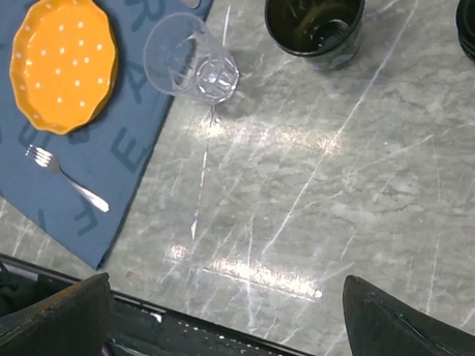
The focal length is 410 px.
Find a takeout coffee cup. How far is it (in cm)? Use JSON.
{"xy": [313, 25], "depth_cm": 43.7}
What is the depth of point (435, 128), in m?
0.413
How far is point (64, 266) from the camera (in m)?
0.623
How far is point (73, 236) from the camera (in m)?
0.600
